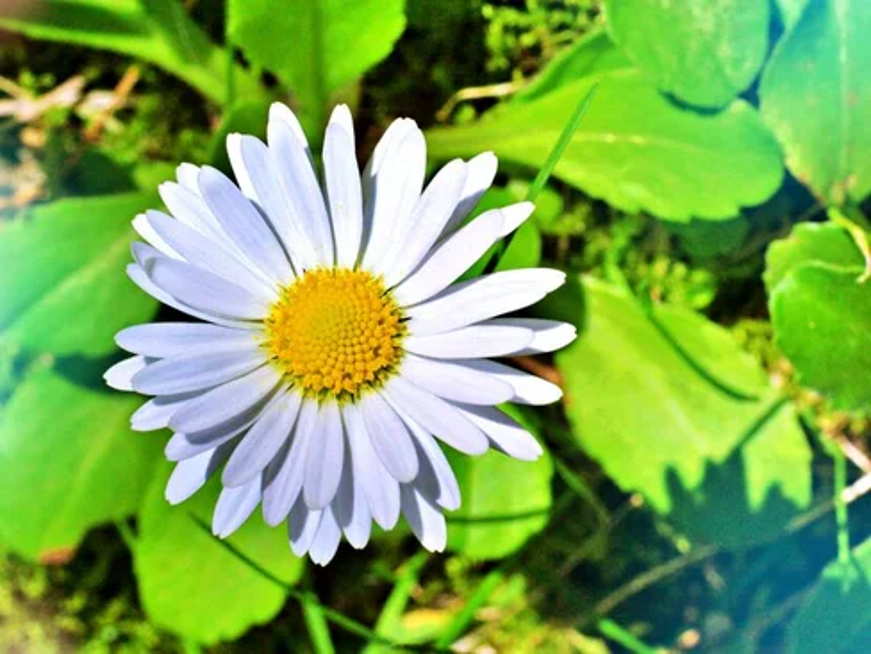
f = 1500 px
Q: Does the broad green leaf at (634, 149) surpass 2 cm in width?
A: Nope
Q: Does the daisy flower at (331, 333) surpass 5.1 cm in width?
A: Nope
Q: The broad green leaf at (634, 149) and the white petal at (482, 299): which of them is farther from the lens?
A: The broad green leaf
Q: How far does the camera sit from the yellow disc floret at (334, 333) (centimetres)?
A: 8.7 cm
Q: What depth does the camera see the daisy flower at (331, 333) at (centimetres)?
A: 8.7 cm
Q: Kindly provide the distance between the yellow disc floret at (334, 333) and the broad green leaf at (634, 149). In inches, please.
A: 1.2 in
